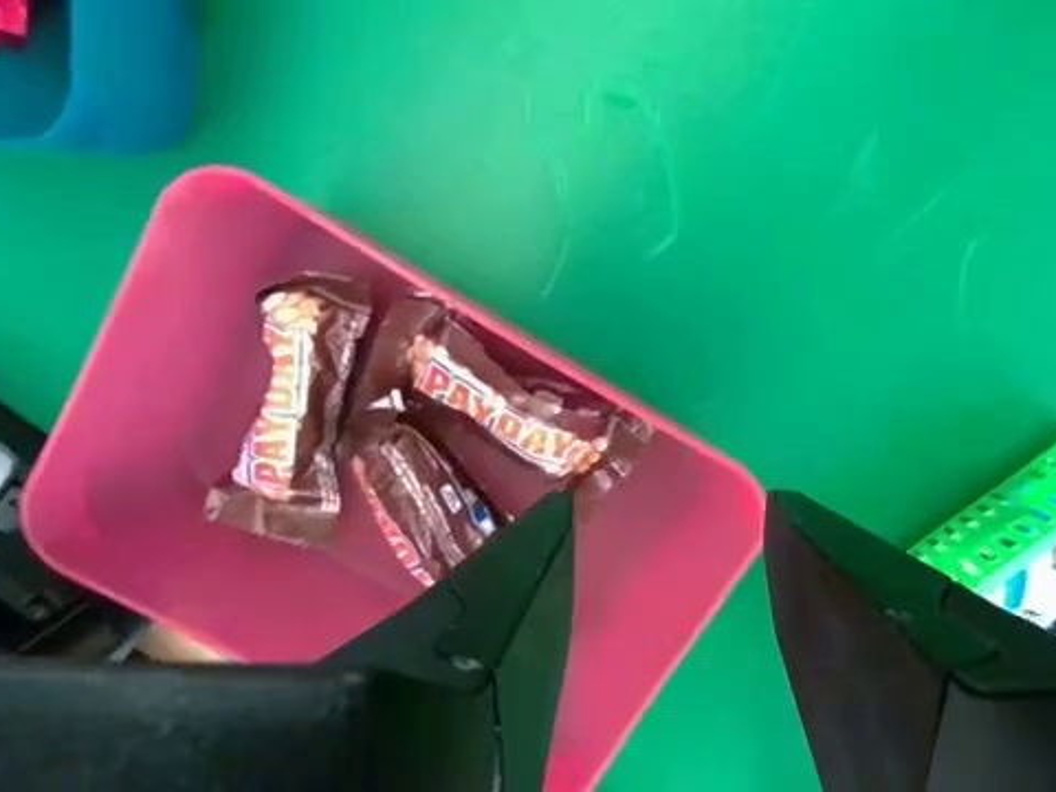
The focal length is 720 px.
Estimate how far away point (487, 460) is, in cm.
26.5
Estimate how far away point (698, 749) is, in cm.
29.6
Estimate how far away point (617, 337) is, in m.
0.26
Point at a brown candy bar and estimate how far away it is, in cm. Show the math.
Location: (276, 498)
Edge pixels: (265, 533), (334, 278)
Span in pixels = √((334 − 265)² + (533 − 278)²) = 264 px
Actual span ≈ 9.3 cm
Depth = focal length × actual span / span in pixels = 720 × 9.3 / 264 = 25.4 cm
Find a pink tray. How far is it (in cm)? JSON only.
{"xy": [271, 601], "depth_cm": 24.9}
